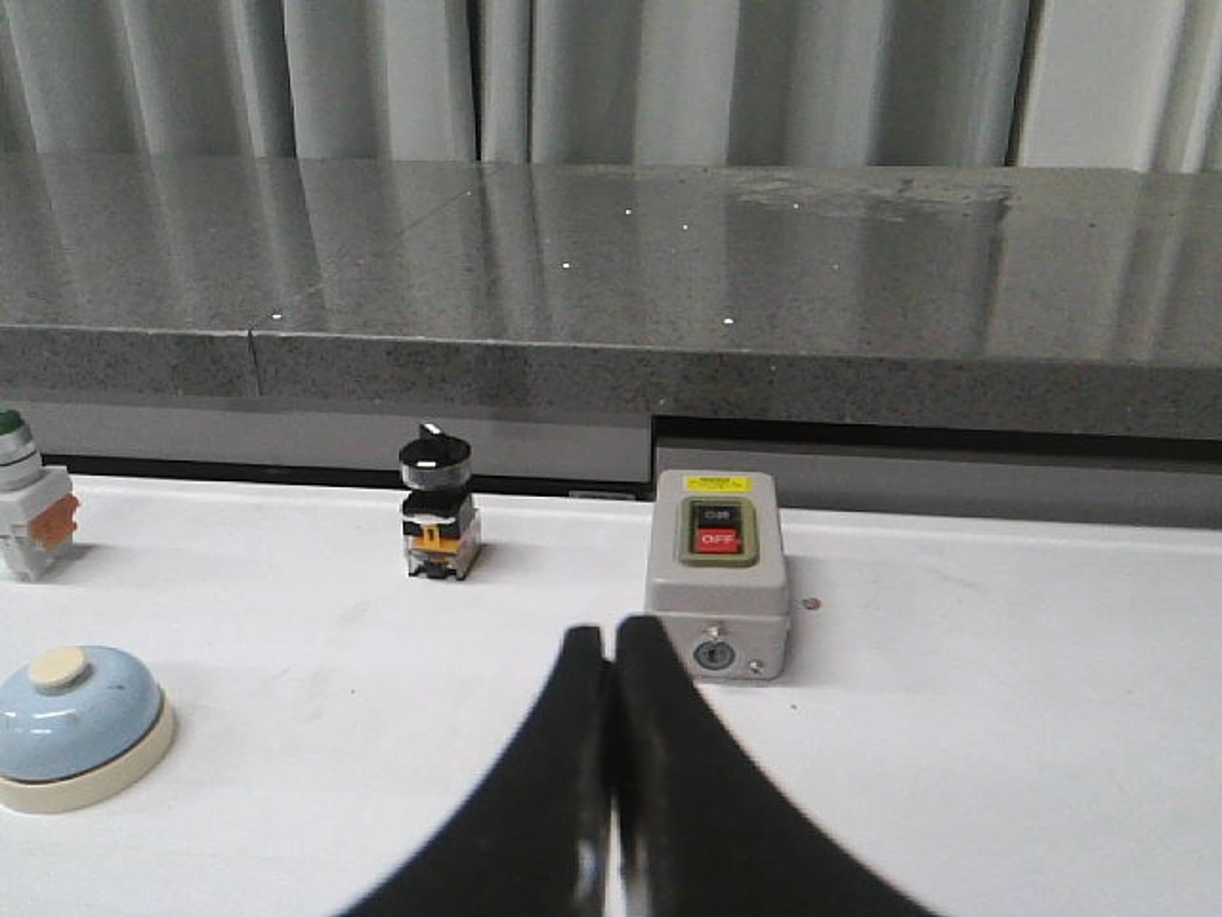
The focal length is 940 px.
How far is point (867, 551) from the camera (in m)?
0.493
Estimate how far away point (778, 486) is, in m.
0.540
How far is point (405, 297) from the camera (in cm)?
58.7
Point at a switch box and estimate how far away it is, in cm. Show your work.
Location: (715, 581)
Opposite edges: (648, 575), (785, 575)
Size in the image = 785 - 648 = 137 px
Physical size ~ 5.6 cm
Depth = focal length * physical size / size in the image = 940 * 5.6 / 137 = 38.4 cm
